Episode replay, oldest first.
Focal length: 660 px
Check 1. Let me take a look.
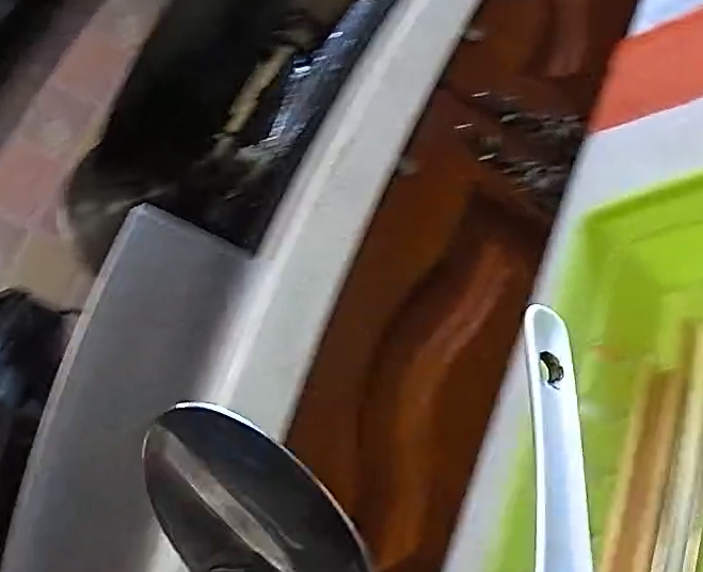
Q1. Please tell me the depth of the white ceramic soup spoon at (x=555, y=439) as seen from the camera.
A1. 0.12 m

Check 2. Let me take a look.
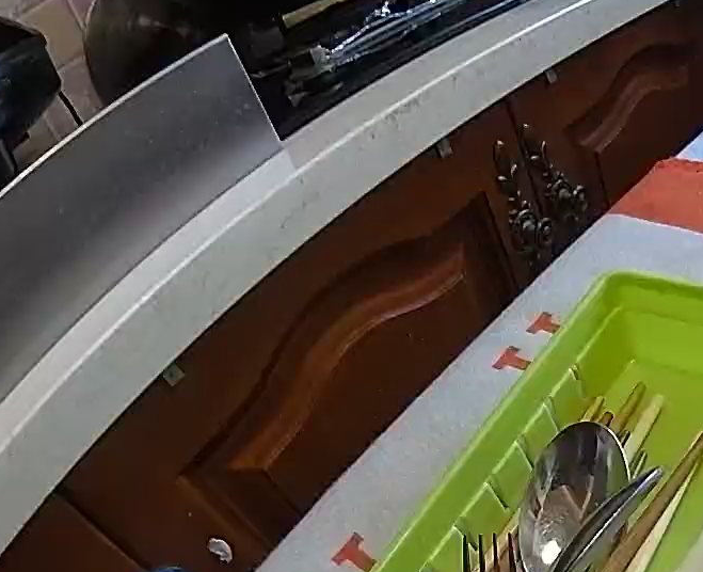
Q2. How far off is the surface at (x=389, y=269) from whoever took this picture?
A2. 0.46 m

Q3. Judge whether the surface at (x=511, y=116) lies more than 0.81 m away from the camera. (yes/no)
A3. no

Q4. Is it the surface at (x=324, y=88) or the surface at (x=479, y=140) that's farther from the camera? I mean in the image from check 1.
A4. the surface at (x=324, y=88)

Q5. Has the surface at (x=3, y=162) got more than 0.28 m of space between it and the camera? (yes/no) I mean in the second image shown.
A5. yes

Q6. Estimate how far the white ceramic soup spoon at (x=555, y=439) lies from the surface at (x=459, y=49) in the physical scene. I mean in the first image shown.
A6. 0.40 m

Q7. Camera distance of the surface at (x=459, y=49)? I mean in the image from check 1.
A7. 0.47 m

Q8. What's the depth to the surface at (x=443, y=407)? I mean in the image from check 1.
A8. 0.42 m

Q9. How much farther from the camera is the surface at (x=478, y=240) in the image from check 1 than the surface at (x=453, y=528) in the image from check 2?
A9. 0.24 m

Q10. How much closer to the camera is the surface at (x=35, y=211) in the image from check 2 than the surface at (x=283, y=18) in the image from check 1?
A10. 0.29 m

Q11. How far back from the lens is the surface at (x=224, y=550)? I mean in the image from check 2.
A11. 0.41 m

